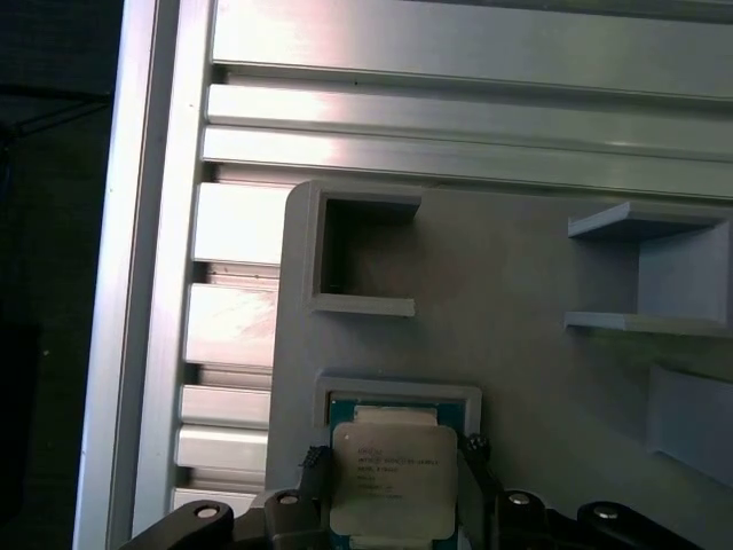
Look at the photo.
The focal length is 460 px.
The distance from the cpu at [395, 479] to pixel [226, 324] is 3.4 in.
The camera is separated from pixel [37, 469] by 38.6 in.
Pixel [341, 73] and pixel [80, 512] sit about 7.9 in from each other.
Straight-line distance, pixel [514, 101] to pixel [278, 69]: 3.8 in.
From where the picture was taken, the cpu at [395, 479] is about 5.9 in away.
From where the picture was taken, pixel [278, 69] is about 7.1 in away.
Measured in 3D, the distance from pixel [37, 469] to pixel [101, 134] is 29.6 in.
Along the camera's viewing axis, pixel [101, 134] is 39.9 in out.
